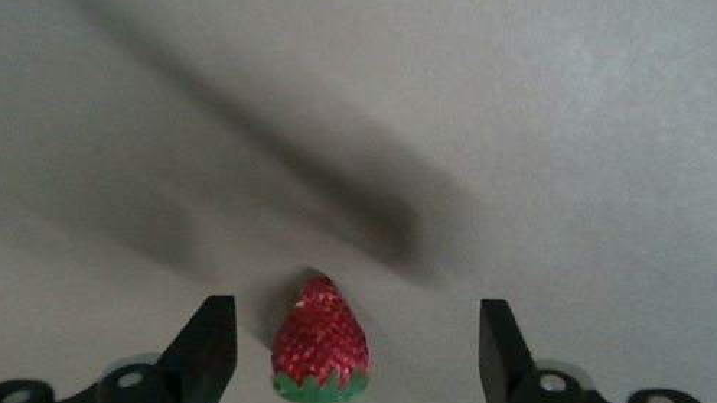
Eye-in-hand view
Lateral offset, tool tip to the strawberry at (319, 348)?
Left: 1.1cm.
